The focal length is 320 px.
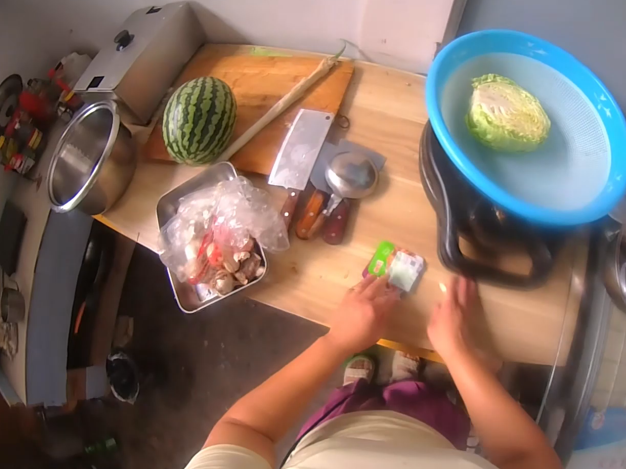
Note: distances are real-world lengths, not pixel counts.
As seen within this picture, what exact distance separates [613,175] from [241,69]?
2.650 feet

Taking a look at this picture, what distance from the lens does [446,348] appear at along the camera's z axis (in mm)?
416

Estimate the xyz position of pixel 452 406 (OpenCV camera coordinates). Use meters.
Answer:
(0.264, 0.349, 0.518)

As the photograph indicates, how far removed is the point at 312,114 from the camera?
0.621 meters

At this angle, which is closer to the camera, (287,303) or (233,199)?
(233,199)

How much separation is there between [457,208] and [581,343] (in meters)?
0.416

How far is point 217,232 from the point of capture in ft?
1.608

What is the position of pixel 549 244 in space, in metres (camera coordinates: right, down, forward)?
(0.387, 0.014, 0.415)

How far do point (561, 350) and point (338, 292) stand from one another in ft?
1.448

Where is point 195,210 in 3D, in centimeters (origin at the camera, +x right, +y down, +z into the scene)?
(-21.5, -4.4, 54.4)

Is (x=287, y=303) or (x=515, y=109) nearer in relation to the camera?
(x=515, y=109)

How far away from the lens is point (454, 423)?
453mm

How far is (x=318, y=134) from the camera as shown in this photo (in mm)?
606

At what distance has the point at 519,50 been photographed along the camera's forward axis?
389 millimetres

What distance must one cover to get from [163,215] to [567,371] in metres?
0.909

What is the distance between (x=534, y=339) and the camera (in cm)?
43.3

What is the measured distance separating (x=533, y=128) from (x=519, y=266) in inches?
9.29

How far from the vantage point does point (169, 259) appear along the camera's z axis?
0.534m

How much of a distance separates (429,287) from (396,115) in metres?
0.367

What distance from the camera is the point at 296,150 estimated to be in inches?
23.84
